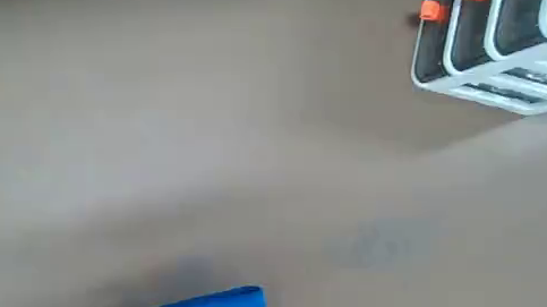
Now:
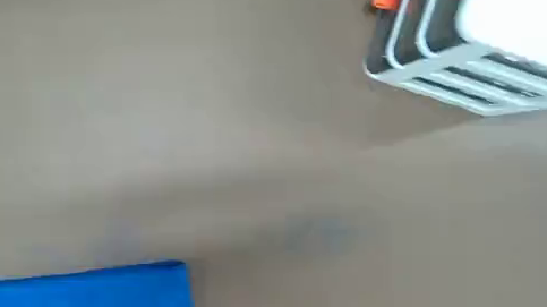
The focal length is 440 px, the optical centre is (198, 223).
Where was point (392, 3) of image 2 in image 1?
[438, 14]
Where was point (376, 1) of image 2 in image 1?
[422, 14]
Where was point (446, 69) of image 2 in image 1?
[505, 72]
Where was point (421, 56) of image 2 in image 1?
[489, 59]
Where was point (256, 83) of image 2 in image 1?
[312, 100]
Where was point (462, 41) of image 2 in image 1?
[544, 40]
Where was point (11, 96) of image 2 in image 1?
[69, 131]
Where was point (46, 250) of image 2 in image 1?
[115, 289]
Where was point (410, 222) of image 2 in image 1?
[469, 224]
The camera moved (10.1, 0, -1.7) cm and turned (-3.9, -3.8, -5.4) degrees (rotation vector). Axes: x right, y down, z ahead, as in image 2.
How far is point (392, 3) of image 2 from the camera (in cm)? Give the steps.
In image 1: (438, 14)
Lens distortion: small
Without the rotation = (438, 14) rotated by (3.9, 3.8, 5.4) degrees = (509, -7)
Shift in x = 509 - 392 = 117 px
Pixels from centre = 509 - 198 = 311 px
Depth = (focal length * move right - pixels from centre * move ahead) / shift = (440 * 10.1 - 311 * (-1.7)) / 117 = (4444 - (-528.7)) / 117 = 4972.7 / 117 = 42.5 cm
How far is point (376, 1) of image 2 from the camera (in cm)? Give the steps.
In image 1: (422, 14)
Lens distortion: small
Without the rotation = (422, 14) rotated by (3.9, 3.8, 5.4) degrees = (491, -8)
Shift in x = 491 - 376 = 115 px
Pixels from centre = 491 - 198 = 293 px
Depth = (focal length * move right - pixels from centre * move ahead) / shift = (440 * 10.1 - 293 * (-1.7)) / 115 = (4444 - (-498.1)) / 115 = 4942.1 / 115 = 43.0 cm
